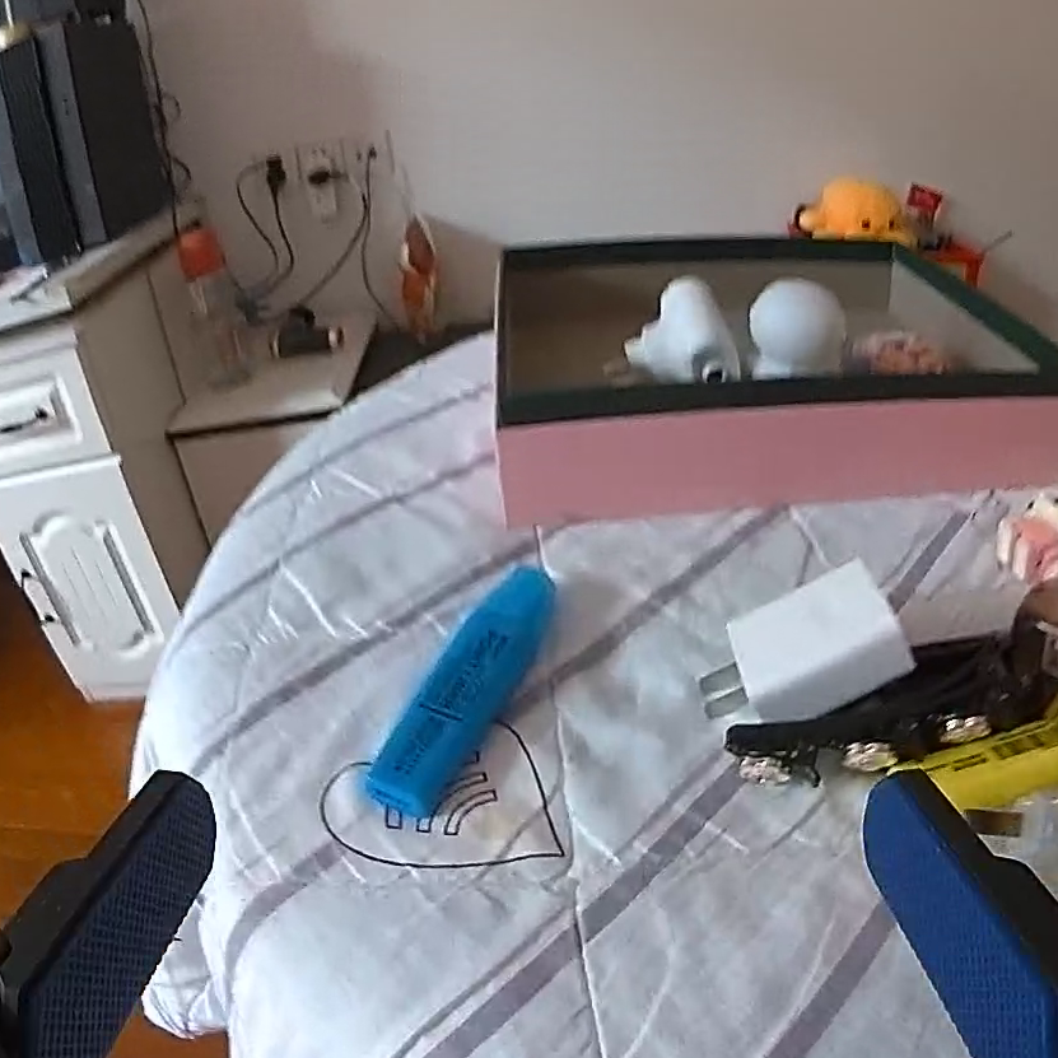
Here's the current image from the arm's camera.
(1) How wide must the gripper open to fit around the blue highlighter at (462, 688) (metres)? Digits only.
Solution: 0.027
(2) Work out whether the pink box at (787, 465) or the quilt-covered worktop at (551, 1050) is the more distant one.
Solution: pink box
